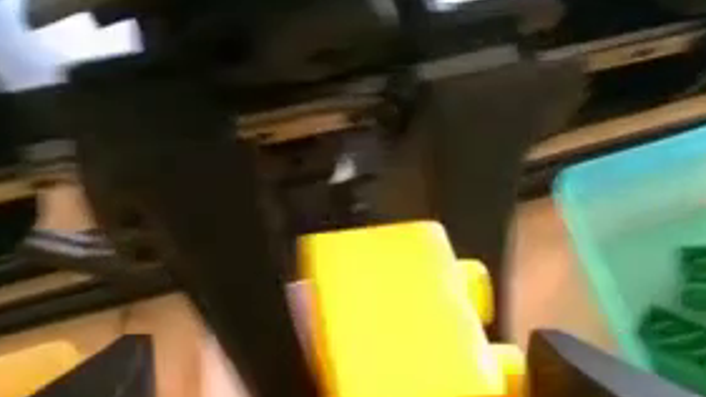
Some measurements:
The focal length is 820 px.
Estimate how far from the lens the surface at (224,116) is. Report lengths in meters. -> 0.133 m
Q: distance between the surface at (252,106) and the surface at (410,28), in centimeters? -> 2.9 cm
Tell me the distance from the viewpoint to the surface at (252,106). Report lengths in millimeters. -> 138 mm
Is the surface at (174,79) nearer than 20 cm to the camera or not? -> yes
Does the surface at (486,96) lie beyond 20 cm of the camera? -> no
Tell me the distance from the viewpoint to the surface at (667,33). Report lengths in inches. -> 6.0 in
